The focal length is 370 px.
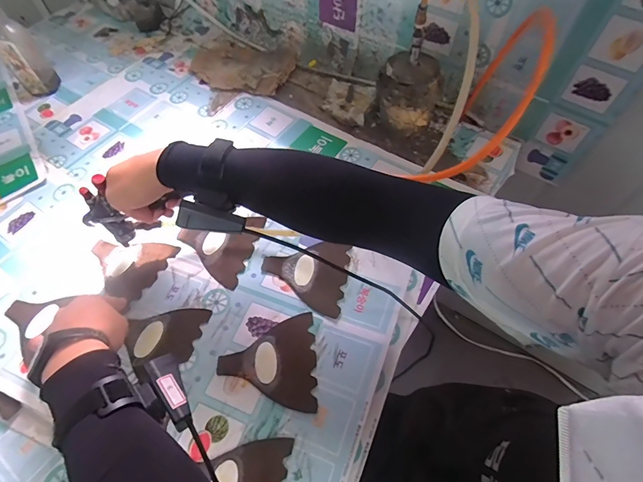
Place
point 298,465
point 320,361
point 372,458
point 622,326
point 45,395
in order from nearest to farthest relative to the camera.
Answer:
point 622,326 < point 45,395 < point 298,465 < point 320,361 < point 372,458

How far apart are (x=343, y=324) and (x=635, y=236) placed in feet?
1.11

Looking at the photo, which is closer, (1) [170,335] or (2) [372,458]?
(1) [170,335]

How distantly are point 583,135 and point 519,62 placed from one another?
6.27 inches

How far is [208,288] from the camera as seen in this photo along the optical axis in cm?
52.8

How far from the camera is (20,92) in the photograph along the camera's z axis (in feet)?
2.51

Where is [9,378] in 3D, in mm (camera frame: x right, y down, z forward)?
(-391, 172, 463)

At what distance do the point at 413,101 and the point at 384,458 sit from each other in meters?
0.58

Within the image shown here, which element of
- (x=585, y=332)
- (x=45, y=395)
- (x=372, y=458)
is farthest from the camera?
(x=372, y=458)

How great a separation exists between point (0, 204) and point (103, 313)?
0.39 meters

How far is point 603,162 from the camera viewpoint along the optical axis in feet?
2.09

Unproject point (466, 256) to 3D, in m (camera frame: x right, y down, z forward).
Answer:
(0.110, 0.012, 0.282)

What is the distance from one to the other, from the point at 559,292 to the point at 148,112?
75.8 cm

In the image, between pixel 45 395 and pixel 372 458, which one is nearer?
pixel 45 395

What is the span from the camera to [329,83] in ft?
2.40

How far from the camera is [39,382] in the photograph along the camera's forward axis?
0.35 meters

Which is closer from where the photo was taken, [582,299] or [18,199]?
[582,299]

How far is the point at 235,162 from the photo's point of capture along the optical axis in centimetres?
37.4

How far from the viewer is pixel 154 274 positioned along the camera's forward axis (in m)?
0.54

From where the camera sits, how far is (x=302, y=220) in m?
0.39

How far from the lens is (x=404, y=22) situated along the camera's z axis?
609 mm

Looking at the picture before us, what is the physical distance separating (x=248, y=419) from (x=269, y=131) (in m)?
0.49

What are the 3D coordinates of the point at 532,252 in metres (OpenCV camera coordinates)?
(0.142, 0.008, 0.250)
